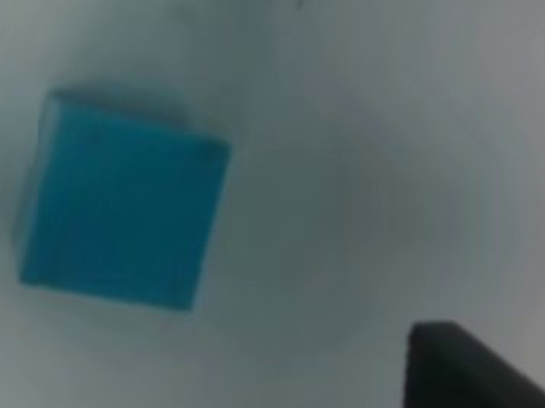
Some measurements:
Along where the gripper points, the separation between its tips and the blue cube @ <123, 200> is 7.7 centimetres.
